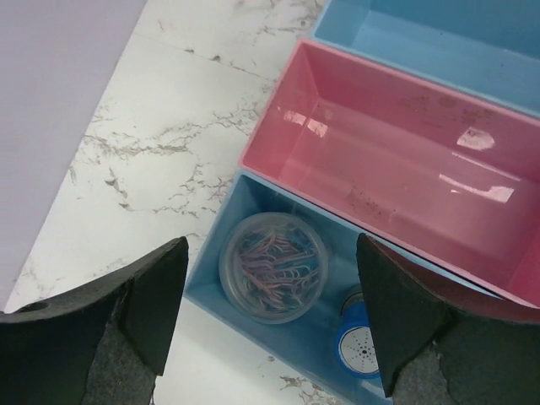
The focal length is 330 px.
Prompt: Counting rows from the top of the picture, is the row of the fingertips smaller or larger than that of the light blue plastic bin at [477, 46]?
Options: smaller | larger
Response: larger

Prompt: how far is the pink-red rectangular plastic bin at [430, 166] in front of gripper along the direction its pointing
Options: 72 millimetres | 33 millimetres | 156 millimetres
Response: 72 millimetres

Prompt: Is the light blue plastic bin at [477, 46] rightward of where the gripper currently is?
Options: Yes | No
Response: Yes

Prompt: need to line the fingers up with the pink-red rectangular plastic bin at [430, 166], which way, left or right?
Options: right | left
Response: right

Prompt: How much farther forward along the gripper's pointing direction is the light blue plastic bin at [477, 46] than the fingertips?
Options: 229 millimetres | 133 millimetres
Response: 133 millimetres

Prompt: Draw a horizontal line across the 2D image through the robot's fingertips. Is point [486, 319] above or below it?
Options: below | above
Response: below

